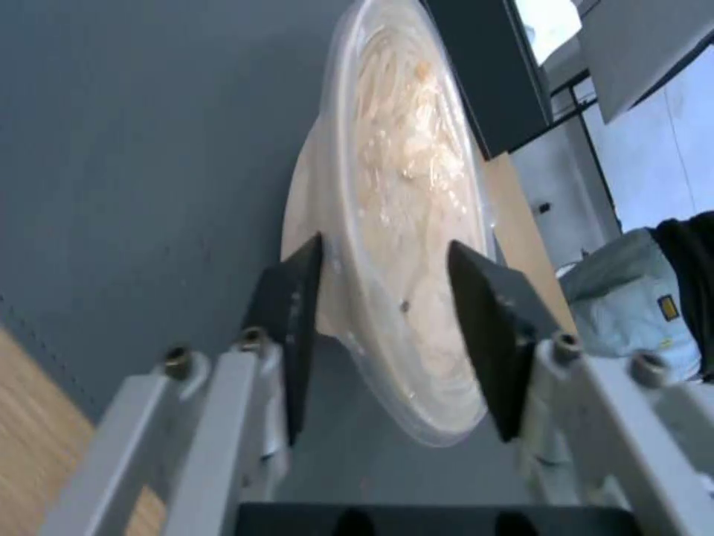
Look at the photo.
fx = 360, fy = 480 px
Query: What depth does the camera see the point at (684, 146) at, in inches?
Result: It's roughly 90.8 in from the lens.
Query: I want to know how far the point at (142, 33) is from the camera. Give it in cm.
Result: Roughly 15.4 cm.
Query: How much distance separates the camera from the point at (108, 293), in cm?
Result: Estimated at 12.3 cm.
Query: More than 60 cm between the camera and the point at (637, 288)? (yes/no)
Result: yes
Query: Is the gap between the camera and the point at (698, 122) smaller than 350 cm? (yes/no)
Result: yes
